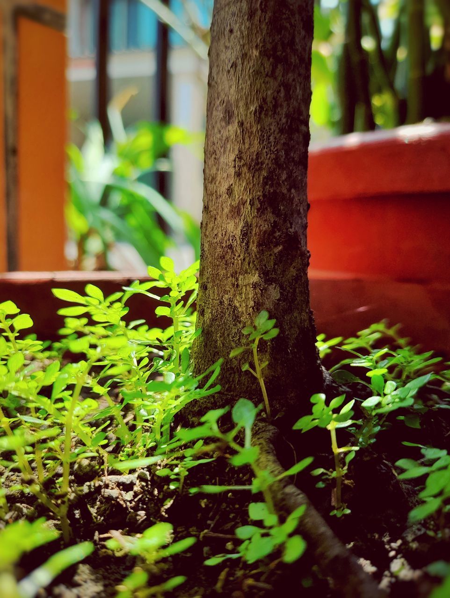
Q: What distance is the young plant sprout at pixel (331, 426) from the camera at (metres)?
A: 0.293 m
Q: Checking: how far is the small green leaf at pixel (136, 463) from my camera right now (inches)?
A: 10.3 in
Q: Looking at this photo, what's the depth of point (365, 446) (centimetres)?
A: 32.3 cm
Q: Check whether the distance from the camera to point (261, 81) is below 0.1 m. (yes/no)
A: no
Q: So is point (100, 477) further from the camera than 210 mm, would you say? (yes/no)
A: yes
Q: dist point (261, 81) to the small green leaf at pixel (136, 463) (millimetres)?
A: 183 mm
